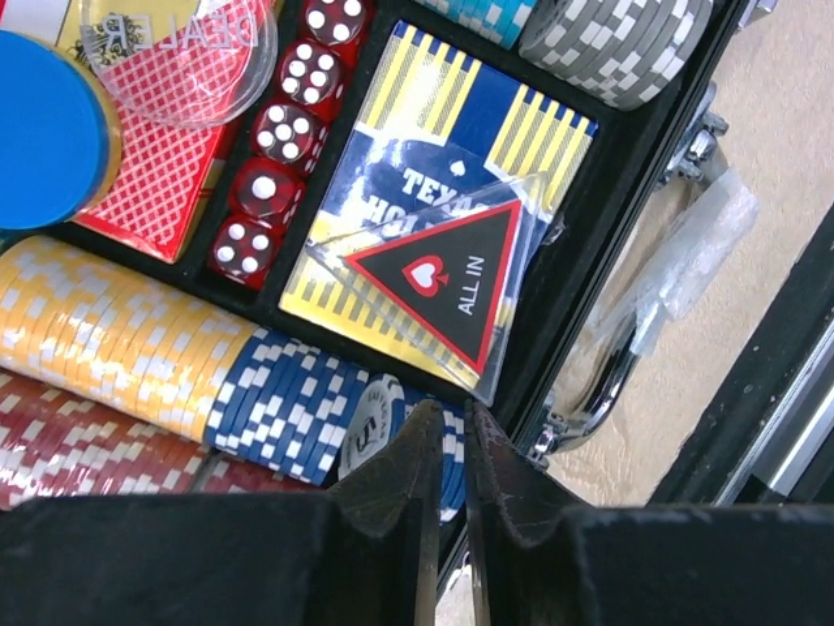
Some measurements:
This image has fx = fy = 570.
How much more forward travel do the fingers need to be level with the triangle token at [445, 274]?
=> 4 cm
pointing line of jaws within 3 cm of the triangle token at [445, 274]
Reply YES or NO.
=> YES
